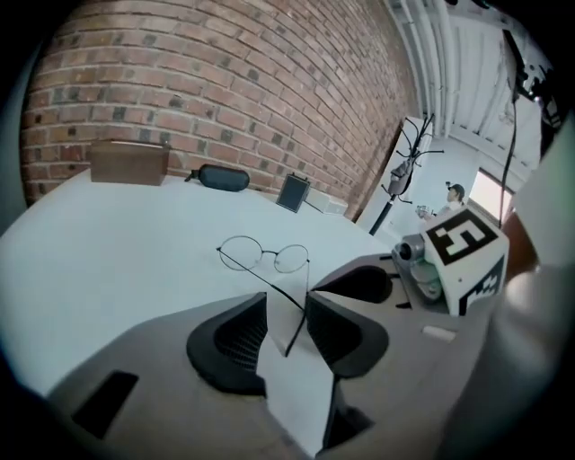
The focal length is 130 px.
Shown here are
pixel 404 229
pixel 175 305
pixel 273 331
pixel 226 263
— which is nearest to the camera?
pixel 175 305

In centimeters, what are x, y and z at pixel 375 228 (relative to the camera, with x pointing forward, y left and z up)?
(98.1, -69.3, -0.4)

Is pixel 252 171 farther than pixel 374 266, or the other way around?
pixel 252 171

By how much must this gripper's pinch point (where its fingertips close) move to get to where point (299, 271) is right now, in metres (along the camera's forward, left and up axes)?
(0.120, -0.011, -0.023)

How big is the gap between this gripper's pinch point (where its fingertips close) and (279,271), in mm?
105

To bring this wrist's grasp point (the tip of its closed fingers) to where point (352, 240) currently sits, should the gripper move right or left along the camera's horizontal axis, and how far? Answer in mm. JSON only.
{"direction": "right", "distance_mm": 243}

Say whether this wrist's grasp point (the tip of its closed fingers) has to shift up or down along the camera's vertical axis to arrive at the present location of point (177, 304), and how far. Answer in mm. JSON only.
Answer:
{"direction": "down", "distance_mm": 24}

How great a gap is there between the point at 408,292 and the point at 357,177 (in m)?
1.12

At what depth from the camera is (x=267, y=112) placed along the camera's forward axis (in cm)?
41.1

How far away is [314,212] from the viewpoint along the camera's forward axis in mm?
625

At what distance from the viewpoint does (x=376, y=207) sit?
3.934 feet

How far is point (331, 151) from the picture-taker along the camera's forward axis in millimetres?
693

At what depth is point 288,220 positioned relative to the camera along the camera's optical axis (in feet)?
1.35

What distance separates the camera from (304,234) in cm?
37.0

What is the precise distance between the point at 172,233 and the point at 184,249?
0.142 feet

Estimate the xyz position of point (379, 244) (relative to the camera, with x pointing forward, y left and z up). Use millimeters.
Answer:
(639, -483, -89)

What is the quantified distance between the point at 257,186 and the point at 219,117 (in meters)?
0.30

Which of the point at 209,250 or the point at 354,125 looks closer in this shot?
the point at 209,250

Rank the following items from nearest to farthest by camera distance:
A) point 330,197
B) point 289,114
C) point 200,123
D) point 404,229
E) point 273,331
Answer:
point 273,331 → point 200,123 → point 289,114 → point 330,197 → point 404,229

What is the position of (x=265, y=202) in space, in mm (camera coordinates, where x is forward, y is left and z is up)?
(470, 81, 90)

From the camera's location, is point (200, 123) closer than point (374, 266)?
No

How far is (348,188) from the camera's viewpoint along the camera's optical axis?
3.317 ft

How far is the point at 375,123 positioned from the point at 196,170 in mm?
1195

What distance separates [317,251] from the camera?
0.32 metres

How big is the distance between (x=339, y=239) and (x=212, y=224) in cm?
38.3

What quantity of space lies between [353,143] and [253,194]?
752 mm

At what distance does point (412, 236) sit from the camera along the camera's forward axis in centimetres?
11.3
